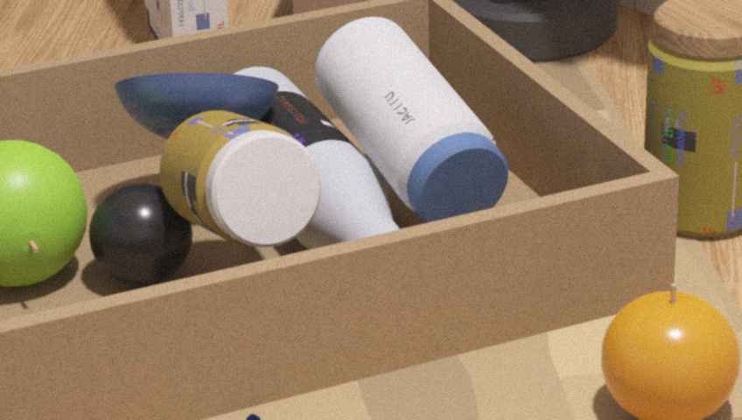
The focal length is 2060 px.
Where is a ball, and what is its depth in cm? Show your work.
Location: (139, 234)
Edges: (105, 197), (171, 274)
Apparent size = √((171 - 105)² + (274 - 197)²) = 101 px
Physical size ≈ 5.5 cm
Distance from the camera = focal length × physical size / apparent size = 2060 × 5.5 / 101 = 112.2 cm
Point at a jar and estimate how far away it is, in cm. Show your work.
Location: (240, 178)
Edges: (213, 232), (267, 124)
Apparent size = √((267 - 213)² + (232 - 124)²) = 121 px
Physical size ≈ 6.2 cm
Distance from the camera = focal length × physical size / apparent size = 2060 × 6.2 / 121 = 105.6 cm
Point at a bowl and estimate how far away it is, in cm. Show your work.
Location: (192, 97)
Edges: (126, 110), (276, 93)
Apparent size = √((276 - 126)² + (110 - 93)²) = 151 px
Physical size ≈ 8.5 cm
Distance from the camera = focal length × physical size / apparent size = 2060 × 8.5 / 151 = 116.0 cm
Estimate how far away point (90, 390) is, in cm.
98.7
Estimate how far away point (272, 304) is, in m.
1.009
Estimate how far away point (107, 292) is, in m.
1.130
